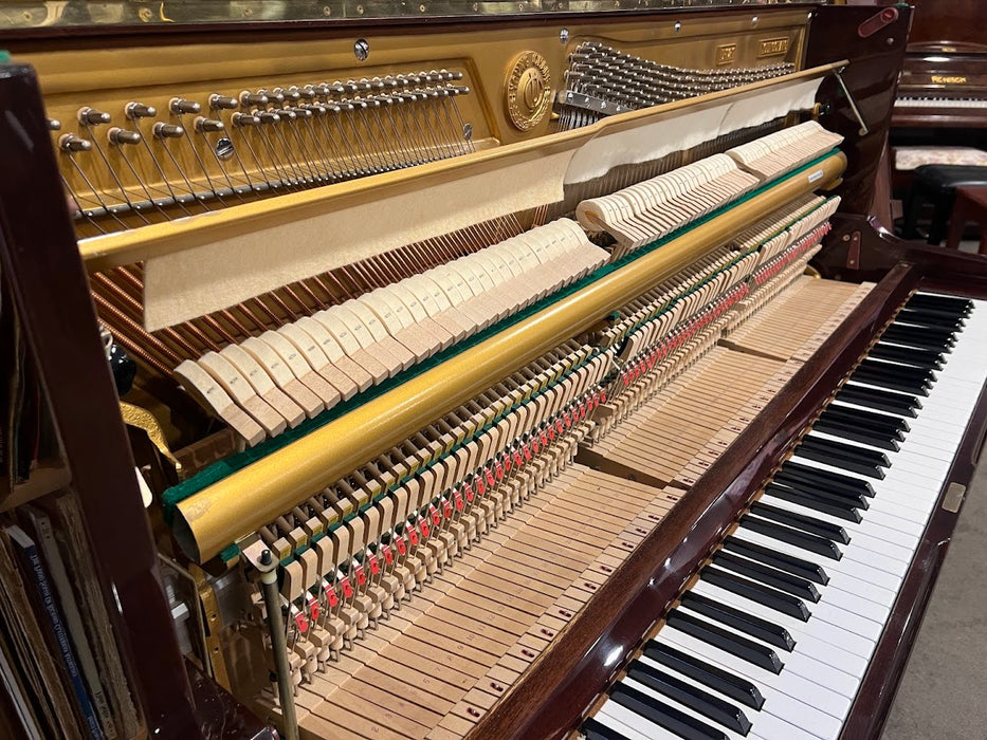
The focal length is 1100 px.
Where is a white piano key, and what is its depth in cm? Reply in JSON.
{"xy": [800, 630], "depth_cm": 79.7}
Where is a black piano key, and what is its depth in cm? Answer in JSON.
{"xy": [706, 673], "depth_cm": 74.7}
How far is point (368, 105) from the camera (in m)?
0.72
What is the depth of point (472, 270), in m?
0.75
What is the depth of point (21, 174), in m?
0.46
